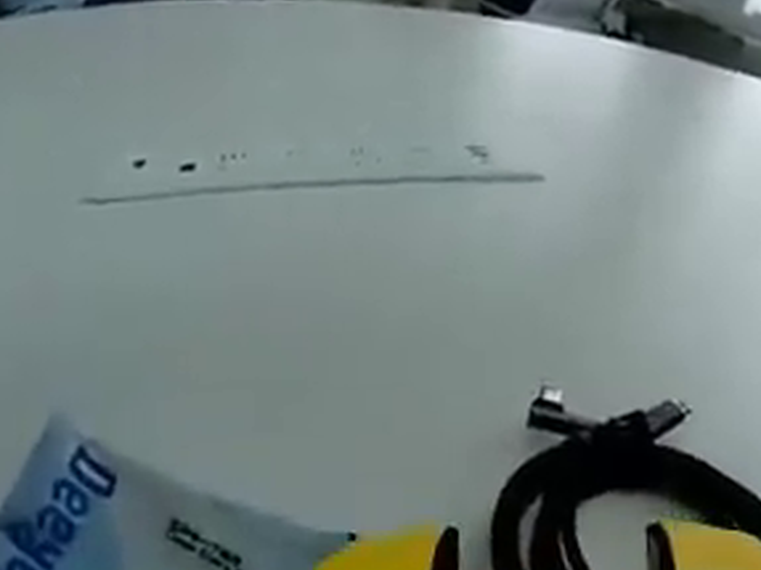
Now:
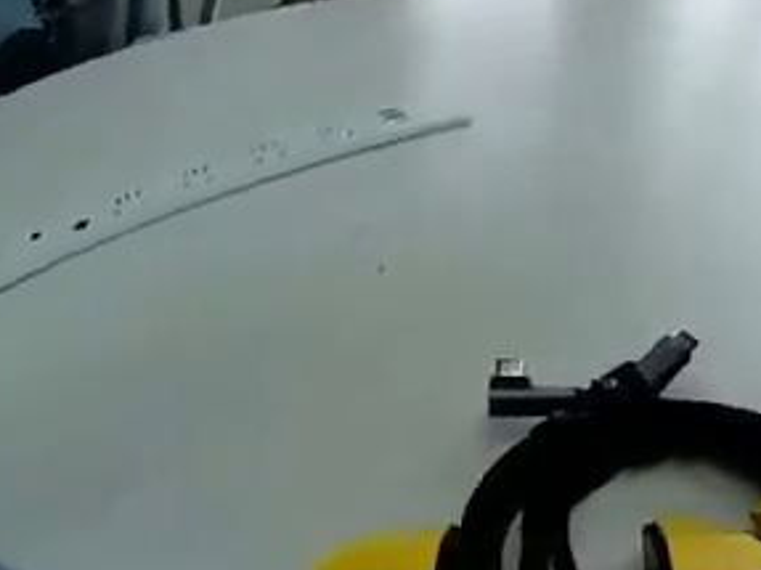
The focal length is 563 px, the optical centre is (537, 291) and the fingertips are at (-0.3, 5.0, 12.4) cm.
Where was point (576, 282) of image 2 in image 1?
[607, 338]
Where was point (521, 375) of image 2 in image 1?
[558, 401]
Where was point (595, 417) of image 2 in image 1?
[606, 446]
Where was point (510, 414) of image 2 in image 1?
[544, 429]
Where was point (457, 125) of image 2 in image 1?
[533, 179]
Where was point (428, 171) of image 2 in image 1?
[499, 208]
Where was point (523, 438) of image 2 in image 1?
[549, 449]
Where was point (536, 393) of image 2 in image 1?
[566, 418]
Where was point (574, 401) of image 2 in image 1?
[593, 431]
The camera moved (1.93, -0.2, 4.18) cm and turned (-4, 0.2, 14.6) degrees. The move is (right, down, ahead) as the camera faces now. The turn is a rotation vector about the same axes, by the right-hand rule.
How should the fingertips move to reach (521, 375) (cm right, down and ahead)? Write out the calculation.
Match in image 1: (558, 401)
Lens distortion: small
With the camera's turn undone = (558, 401) rotated by (4, -0.2, -14.6) degrees = (578, 353)
Disparity in x = 578 - 521 = 57 px
Pixels from centre = 578 - 537 = 41 px
Depth = (focal length * move right - pixels from centre * move ahead) / disparity = (563 * 1.93 - 41 * 4.18) / 57 = (1086.59 - 171.38) / 57 = 915.21 / 57 = 16.1 cm
Right of the camera = (x - centre x) * depth / focal length = (521 - 537) * 16.1 / 563 = -0.5 cm
Down from the camera = (y - centre y) * depth / focal length = (375 - 291) * 16.1 / 563 = 2.4 cm
From the fingertips = (right, down, depth) - fingertips = (-0.5, 2.4, 16.1) - (-0.3, 5.0, 12.4) = (-0.2, -2.6, 3.7) cm
Between the fingers? no
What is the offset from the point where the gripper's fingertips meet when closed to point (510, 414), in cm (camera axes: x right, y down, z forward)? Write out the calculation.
Match in image 1: (544, 429)
Lens distortion: small
With the camera's turn undone = (544, 429) rotated by (4, -0.2, -14.6) degrees = (571, 383)
Disparity in x = 571 - 510 = 61 px
Pixels from centre = 571 - 537 = 34 px
Depth = (focal length * move right - pixels from centre * move ahead) / disparity = (563 * 1.93 - 34 * 4.18) / 61 = (1086.59 - 142.12) / 61 = 944.47 / 61 = 15.5 cm
Right of the camera = (x - centre x) * depth / focal length = (510 - 537) * 15.5 / 563 = -0.7 cm
Down from the camera = (y - centre y) * depth / focal length = (414 - 291) * 15.5 / 563 = 3.4 cm
From the fingertips = (right, down, depth) - fingertips = (-0.7, 3.4, 15.5) - (-0.3, 5.0, 12.4) = (-0.4, -1.6, 3.1) cm
Between the fingers? no
